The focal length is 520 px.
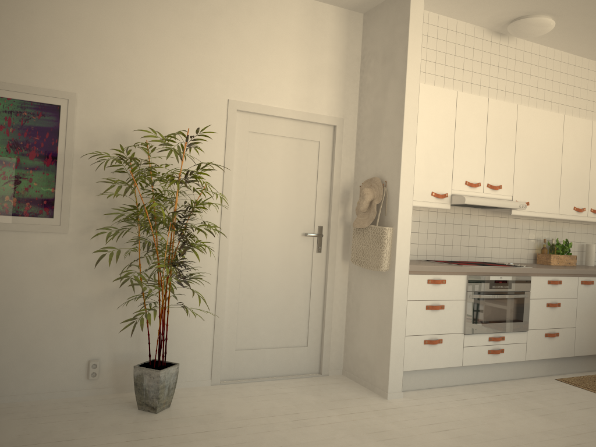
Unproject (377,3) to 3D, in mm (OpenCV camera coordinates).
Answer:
(609, -1655, 3957)

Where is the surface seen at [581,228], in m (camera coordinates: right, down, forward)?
(2.95, 0.09, 5.36)

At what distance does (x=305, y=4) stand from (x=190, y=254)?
6.79 feet

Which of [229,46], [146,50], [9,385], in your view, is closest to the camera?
[9,385]

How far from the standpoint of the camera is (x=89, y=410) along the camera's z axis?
3.05 m

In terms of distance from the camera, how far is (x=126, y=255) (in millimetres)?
3387

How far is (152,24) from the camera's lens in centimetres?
343

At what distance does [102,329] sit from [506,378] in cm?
316

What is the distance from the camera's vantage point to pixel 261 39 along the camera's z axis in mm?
3776

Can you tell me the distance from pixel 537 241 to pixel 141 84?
393cm

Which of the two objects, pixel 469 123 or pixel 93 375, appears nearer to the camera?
pixel 93 375

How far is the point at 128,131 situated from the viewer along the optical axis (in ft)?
11.1

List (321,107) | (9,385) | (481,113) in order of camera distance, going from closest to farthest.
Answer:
(9,385), (321,107), (481,113)

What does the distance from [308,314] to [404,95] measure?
5.85ft

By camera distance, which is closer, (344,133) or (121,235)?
(121,235)

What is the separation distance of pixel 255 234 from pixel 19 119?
5.55 feet

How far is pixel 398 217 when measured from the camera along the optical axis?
3.59 m

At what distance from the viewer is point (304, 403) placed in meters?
3.40

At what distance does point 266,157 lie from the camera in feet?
12.6

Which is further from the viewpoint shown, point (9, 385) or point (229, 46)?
point (229, 46)

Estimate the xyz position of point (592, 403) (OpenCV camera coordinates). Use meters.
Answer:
(2.15, 1.34, 3.77)

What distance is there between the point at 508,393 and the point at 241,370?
2014 mm

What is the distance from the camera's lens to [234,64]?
3.69 metres
